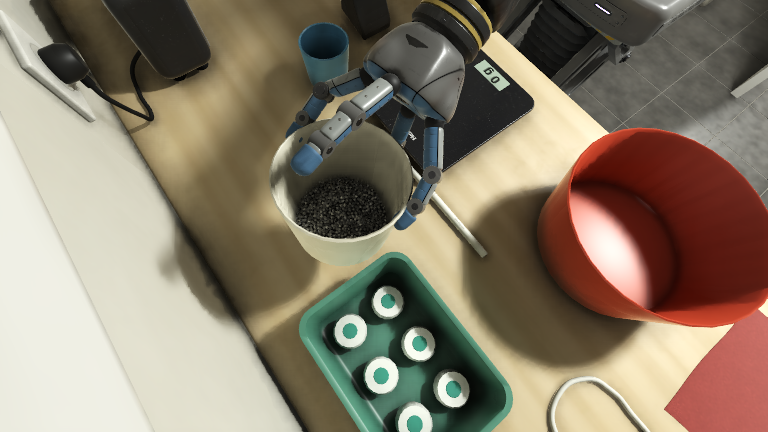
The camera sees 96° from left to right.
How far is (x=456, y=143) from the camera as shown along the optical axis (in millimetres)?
505

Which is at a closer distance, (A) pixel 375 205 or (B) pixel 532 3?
(A) pixel 375 205

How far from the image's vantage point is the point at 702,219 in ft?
1.464

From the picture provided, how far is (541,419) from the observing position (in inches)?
15.79

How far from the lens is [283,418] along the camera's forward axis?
1.150 ft

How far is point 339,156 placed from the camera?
1.169ft

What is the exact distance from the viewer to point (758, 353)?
0.438m

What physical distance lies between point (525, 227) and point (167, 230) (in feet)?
1.489

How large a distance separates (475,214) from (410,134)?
14.9cm

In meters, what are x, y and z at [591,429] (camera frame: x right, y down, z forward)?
(0.240, 0.247, 0.400)

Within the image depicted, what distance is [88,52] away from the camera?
0.552m

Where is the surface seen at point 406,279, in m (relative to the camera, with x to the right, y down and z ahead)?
(0.028, 0.078, 0.427)

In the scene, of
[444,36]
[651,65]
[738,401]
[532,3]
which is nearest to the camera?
[444,36]

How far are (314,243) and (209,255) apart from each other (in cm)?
23.9

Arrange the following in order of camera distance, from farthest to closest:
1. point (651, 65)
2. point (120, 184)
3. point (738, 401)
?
point (651, 65), point (738, 401), point (120, 184)

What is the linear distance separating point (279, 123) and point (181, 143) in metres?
0.142

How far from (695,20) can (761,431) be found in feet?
7.633

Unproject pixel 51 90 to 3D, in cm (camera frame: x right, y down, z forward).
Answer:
(-32.3, -12.2, 33.6)

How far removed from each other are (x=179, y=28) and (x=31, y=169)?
1.092 feet

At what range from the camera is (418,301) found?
0.433 meters

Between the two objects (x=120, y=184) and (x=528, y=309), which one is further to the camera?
(x=528, y=309)

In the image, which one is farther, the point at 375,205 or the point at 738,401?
the point at 738,401

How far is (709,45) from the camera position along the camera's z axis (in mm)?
1813
